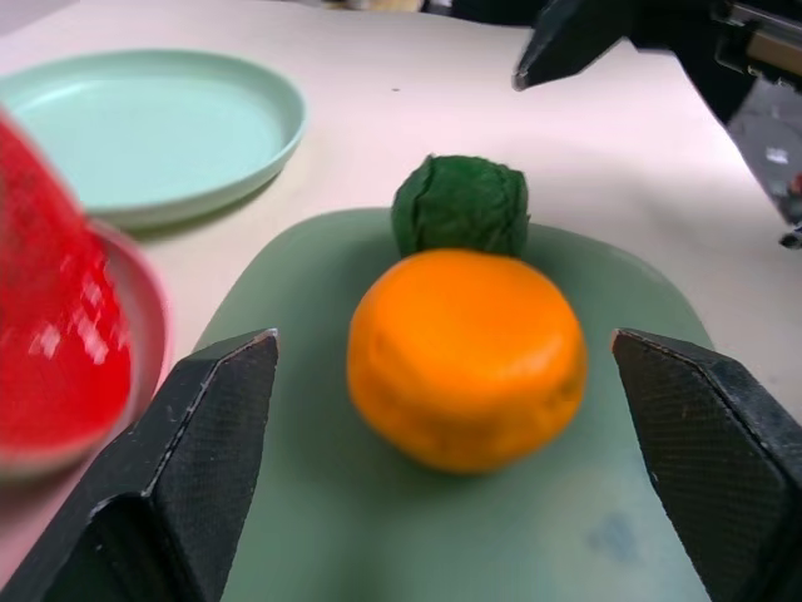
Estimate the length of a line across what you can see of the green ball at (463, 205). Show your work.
True size ≈ 5.4 cm
Opposite edges: (392, 205), (526, 206)
Size in pixels = √((526 - 392)² + (206 - 205)²) = 134 px
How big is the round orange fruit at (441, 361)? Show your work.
True size ≈ 7.0 cm
Opposite edges: (347, 361), (587, 361)
Size in pixels = 587 - 347 = 240 px
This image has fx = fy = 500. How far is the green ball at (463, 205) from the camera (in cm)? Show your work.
Distance from the camera = focal length × true size / size in pixels = 500 × 5.4 / 134 = 20.1 cm
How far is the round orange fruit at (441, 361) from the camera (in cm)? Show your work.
Distance from the camera = focal length × true size / size in pixels = 500 × 7.0 / 240 = 14.6 cm
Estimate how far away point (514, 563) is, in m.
0.144
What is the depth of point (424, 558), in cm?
14.3
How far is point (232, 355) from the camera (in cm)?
8.0
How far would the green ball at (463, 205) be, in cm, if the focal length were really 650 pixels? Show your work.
Distance from the camera = focal length × true size / size in pixels = 650 × 5.4 / 134 = 26.2 cm
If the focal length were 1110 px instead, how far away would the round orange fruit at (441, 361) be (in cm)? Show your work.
Distance from the camera = focal length × true size / size in pixels = 1110 × 7.0 / 240 = 32.4 cm
